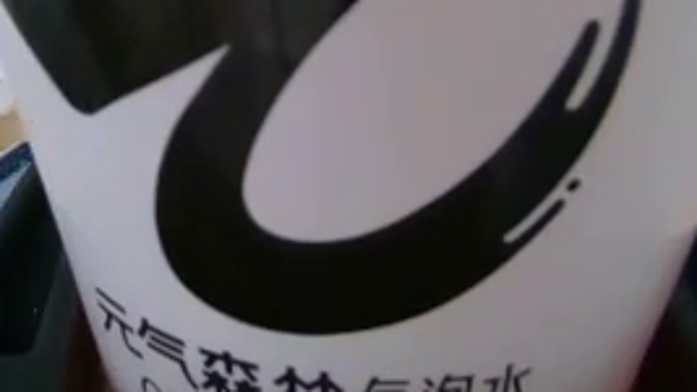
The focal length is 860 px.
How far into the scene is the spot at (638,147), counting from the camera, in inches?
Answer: 2.4
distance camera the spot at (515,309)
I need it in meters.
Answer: 0.068
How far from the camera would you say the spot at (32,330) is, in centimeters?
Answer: 8.4
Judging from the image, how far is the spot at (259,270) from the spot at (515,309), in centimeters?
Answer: 2.0
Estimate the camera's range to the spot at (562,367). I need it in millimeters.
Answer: 75
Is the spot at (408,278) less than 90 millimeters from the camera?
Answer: Yes
